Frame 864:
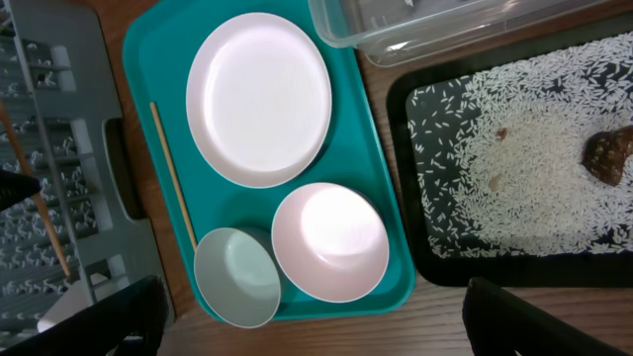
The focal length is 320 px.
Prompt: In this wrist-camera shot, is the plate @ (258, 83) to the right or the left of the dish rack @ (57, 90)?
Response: Right

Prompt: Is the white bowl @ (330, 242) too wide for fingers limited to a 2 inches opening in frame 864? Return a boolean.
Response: True

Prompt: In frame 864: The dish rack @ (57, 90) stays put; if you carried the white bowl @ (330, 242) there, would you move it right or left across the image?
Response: Left

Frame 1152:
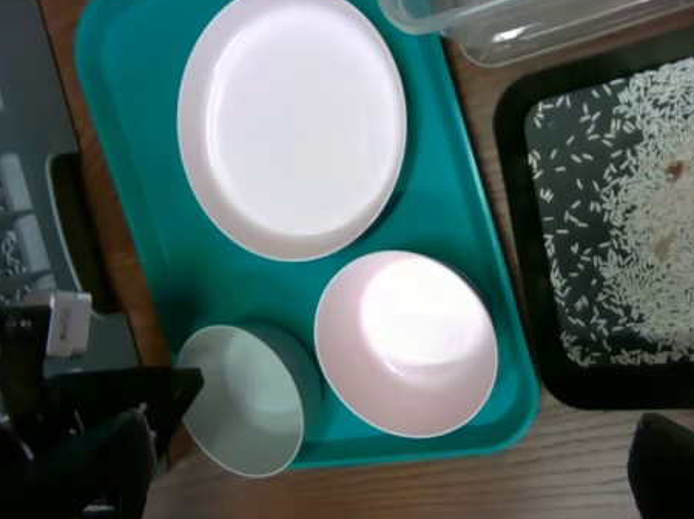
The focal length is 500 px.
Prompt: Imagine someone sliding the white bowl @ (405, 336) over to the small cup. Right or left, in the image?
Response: Left

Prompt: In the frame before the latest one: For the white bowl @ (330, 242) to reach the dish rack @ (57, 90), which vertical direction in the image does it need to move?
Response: Up

